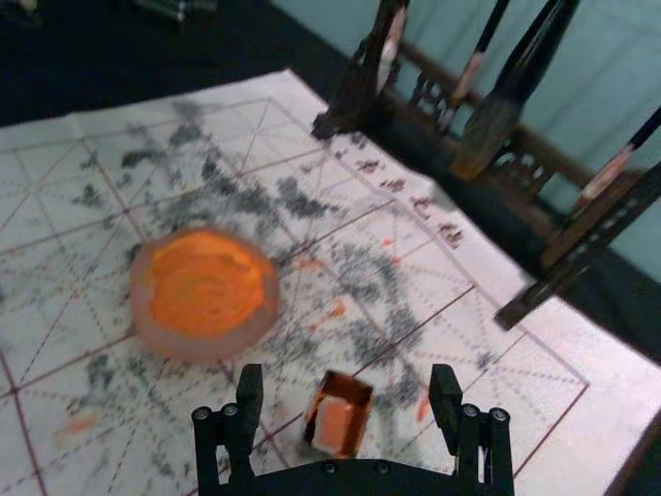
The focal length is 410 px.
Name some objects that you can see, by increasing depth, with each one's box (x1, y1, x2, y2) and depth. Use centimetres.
small brown box: [304, 371, 373, 458]; 16.2 cm
calligraphy brush: [570, 106, 661, 220]; 23.5 cm
round orange dish: [130, 228, 279, 361]; 26.0 cm
calligraphy brush: [450, 0, 579, 181]; 28.0 cm
calligraphy brush: [439, 0, 510, 134]; 29.0 cm
wooden brush rack: [313, 0, 661, 330]; 29.9 cm

